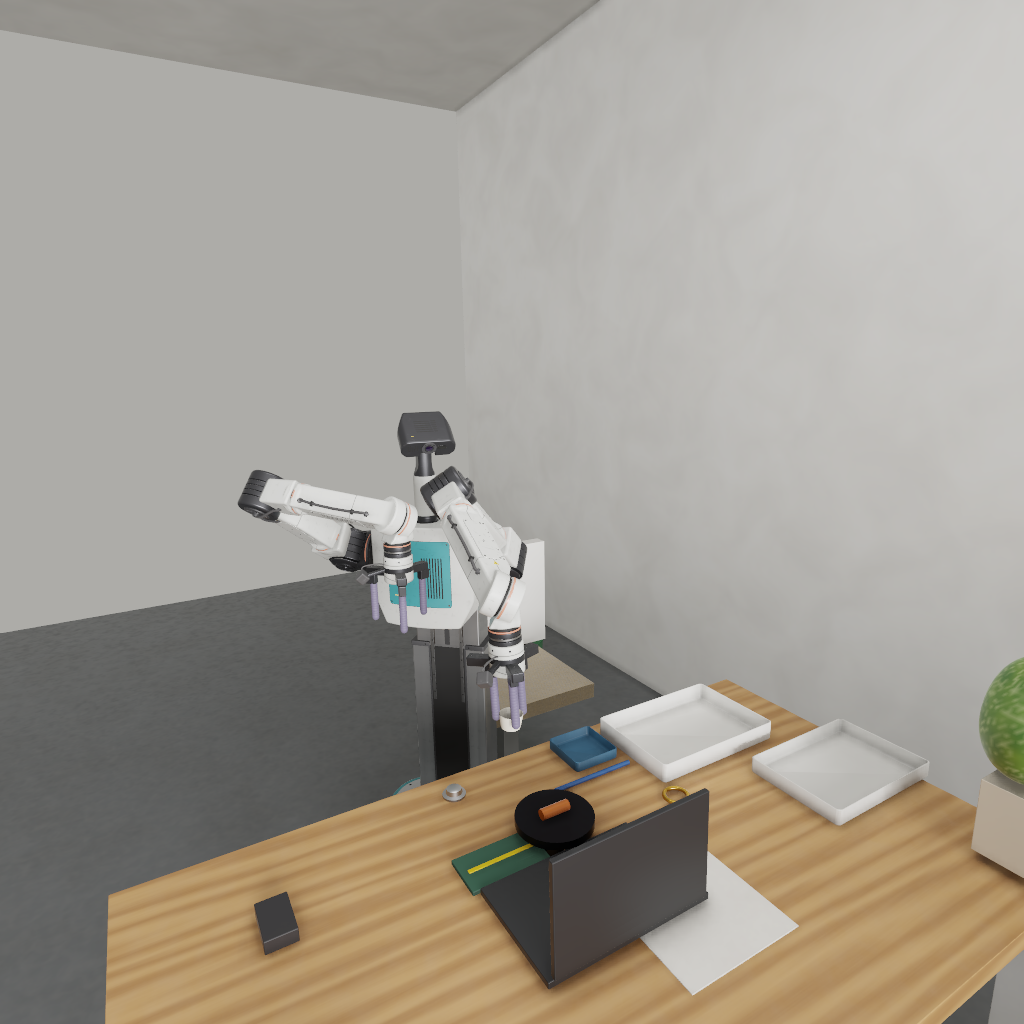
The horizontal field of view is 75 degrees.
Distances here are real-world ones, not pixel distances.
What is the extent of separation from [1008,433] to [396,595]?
188.0cm

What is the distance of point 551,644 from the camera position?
4.20 m

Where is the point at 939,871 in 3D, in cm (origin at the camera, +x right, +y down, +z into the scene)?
(84.6, 71.1, 131.3)

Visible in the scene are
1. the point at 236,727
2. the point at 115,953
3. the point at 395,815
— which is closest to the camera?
the point at 115,953

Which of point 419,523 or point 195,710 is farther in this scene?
point 195,710

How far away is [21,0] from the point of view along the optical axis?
3167 mm

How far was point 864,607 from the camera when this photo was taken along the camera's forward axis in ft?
8.08

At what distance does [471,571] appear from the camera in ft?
4.22

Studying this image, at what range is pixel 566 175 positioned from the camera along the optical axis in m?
3.69

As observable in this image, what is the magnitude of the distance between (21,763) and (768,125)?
4.21m

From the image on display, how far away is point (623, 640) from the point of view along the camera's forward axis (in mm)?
3776

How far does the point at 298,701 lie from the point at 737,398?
2.69 m

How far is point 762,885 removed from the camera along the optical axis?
1.29 m

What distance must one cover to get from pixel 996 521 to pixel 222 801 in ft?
9.90

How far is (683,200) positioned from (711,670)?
2.18 metres

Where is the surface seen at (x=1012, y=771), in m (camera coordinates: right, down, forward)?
(0.940, 0.488, 1.247)

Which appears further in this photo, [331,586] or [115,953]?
[331,586]

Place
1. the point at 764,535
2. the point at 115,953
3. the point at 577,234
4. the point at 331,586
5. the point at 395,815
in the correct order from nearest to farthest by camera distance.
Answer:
1. the point at 115,953
2. the point at 395,815
3. the point at 764,535
4. the point at 577,234
5. the point at 331,586

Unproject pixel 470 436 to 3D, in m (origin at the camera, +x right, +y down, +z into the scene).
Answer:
(-0.322, -0.585, 5.148)

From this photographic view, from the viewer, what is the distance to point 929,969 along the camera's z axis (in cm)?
110.5

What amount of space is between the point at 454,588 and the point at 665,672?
199.9 cm

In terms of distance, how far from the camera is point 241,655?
4140 millimetres

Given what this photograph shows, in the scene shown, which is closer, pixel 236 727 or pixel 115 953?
pixel 115 953
